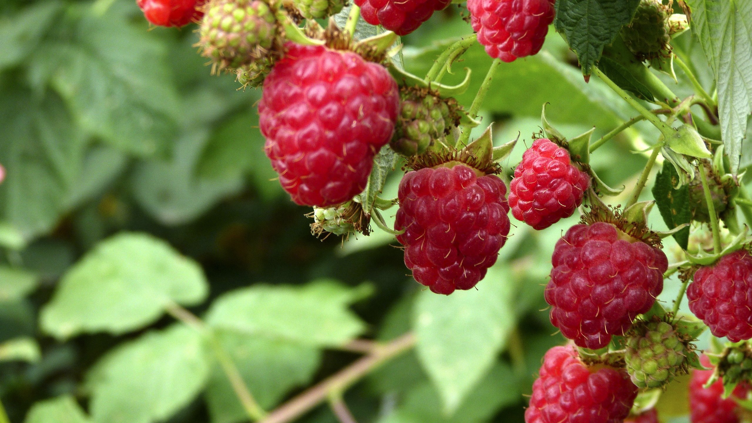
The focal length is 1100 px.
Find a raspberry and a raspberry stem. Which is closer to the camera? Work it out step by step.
Raspberry: pixel (326, 121), depth ≈ 14.3 cm
Raspberry stem: pixel (711, 211), depth ≈ 16.7 cm
Comparison: 14.3 < 16.7
Answer: raspberry
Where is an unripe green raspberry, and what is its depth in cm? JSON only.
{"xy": [422, 121], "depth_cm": 14.8}
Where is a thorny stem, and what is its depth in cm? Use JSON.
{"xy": [223, 361], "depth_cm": 38.9}
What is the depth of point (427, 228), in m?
0.162
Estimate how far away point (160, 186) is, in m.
0.468
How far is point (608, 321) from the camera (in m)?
0.162
